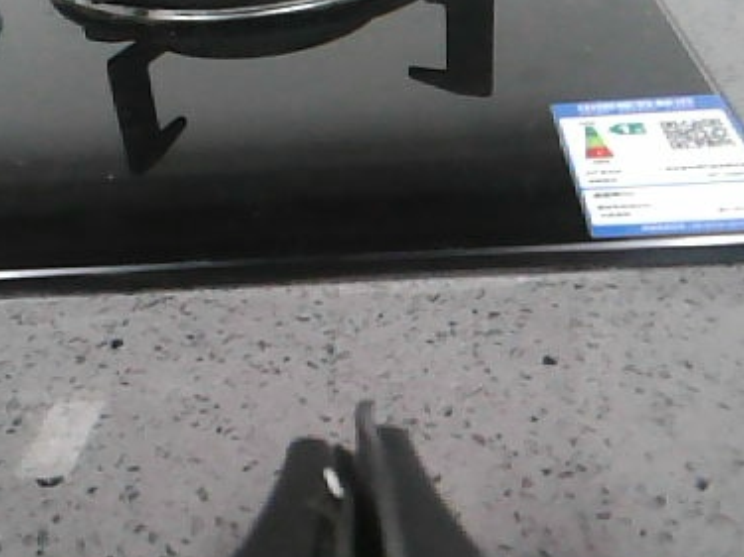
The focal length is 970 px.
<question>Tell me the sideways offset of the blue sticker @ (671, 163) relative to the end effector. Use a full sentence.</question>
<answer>The arm's lateral step to align the jaws with the blue sticker @ (671, 163) is 8.0 cm right.</answer>
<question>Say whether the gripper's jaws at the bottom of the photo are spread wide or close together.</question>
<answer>Close together</answer>
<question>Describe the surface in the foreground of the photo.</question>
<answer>It is a light grey countertop speckled with small dark flecks.</answer>
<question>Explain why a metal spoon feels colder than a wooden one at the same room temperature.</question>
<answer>Metal conducts heat away from your hand faster than wood does.</answer>
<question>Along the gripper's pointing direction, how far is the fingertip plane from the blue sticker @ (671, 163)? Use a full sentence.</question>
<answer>The gripper's remaining advance to be level with the blue sticker @ (671, 163) is 13.7 cm.</answer>
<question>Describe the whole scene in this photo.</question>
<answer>A glossy black stovetop with dark pan supports is set on a speckled grey countertop. A blue and white energy label with a QR code is stuck near its right corner. The dark, blurry tips of a gripper reach in from the bottom edge.</answer>
